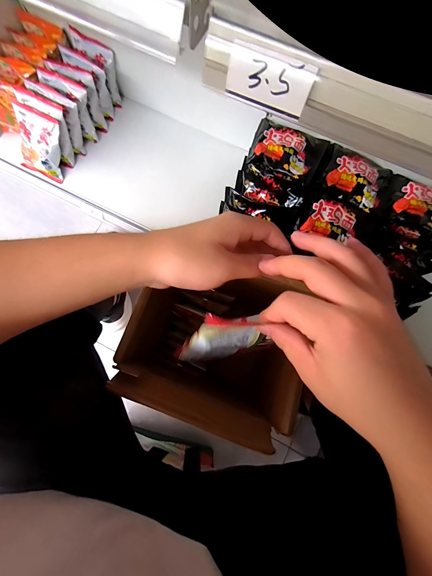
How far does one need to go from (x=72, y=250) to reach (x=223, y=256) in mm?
119

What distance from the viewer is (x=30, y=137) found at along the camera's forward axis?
65.6 cm

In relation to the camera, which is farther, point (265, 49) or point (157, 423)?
point (157, 423)

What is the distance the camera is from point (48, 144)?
646mm

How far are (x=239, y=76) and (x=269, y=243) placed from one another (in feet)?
0.46

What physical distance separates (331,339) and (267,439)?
0.30m

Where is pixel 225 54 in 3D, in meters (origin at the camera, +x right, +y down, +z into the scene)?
(0.007, -0.188, 0.207)

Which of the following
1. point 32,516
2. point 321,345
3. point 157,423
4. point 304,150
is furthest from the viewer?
point 157,423

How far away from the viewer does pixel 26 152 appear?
0.68 meters

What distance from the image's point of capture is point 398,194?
1.789 ft

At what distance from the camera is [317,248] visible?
0.21 m

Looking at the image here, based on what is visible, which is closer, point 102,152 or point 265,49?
point 265,49

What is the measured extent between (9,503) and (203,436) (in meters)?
0.53

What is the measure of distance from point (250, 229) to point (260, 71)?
0.399 ft

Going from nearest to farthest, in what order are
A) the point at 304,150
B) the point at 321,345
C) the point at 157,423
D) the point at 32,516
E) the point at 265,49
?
the point at 321,345
the point at 265,49
the point at 32,516
the point at 304,150
the point at 157,423

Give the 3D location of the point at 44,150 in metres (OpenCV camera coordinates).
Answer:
(-0.432, -0.346, 0.653)

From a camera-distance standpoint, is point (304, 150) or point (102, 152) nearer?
point (304, 150)

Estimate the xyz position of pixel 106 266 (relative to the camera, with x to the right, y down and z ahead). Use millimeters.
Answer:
(-86, -17, 204)

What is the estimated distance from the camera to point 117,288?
0.23 metres

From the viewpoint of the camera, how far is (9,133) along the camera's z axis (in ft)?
2.40

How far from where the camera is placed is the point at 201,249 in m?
0.21

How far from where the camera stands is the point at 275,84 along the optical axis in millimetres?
207

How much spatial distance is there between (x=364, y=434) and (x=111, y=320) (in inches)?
25.21
